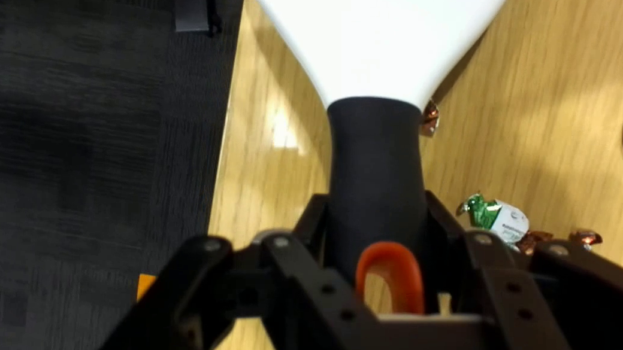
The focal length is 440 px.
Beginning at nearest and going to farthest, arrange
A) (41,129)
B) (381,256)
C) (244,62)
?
(381,256) < (244,62) < (41,129)

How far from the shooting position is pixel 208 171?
1012mm

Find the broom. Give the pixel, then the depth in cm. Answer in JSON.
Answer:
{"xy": [378, 113], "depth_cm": 15.9}

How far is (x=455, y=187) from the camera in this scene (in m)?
0.26

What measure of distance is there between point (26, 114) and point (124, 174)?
269mm

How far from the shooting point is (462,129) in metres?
0.26

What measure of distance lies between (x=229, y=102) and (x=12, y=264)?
108.5 cm

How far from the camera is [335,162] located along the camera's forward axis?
0.16 m

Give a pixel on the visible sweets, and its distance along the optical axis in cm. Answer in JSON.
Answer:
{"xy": [510, 222], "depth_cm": 25.7}

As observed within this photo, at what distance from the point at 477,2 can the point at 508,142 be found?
0.375 ft

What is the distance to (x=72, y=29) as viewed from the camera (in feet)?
3.18

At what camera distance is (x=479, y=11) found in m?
0.17

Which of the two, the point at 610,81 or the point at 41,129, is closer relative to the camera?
the point at 610,81

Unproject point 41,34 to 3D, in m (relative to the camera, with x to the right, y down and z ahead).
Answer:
(-0.617, -0.322, 0.970)

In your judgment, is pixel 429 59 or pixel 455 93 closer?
pixel 429 59

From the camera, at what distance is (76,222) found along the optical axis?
3.386 feet

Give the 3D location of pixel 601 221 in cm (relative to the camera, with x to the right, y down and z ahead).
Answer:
(16.7, 2.7, 26.5)

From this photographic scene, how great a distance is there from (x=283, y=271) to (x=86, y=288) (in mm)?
1125

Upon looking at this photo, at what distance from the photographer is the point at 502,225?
257 millimetres
